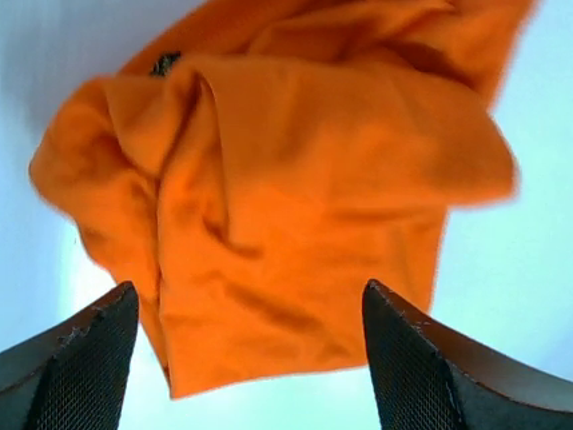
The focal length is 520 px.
(1) which is nearer, the spot at x=134, y=208 or the orange shirt at x=290, y=168
Solution: The orange shirt at x=290, y=168.
(2) Under 500 millimeters from the camera, the spot at x=506, y=131?
Solution: Yes.
(3) Distance to the spot at x=319, y=36 exceeds distance to the spot at x=230, y=130 by how much?
Solution: 35 millimeters.
(4) Distance of the spot at x=148, y=285 from the lens?
Solution: 233 millimeters.
(5) Where along the depth axis is the spot at x=266, y=30, counting from the camera?
Solution: 185 millimeters.
(6) Is the gap between the camera and the spot at x=562, y=170 smaller than 400 millimeters?
Solution: Yes.
(7) Give the 3D distance separating the spot at x=148, y=285 and the orange shirt at x=290, y=168.
Solution: 107 millimeters.
